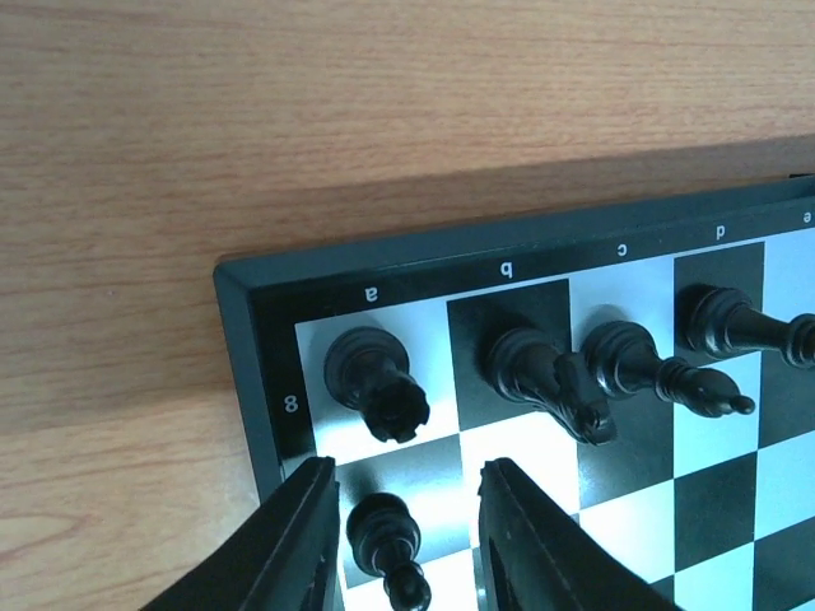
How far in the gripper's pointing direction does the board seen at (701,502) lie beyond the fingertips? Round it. It's 4 cm.
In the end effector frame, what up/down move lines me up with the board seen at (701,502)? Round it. 4 cm down in the wrist view.
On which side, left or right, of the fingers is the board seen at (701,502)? Right for the board seen at (701,502).
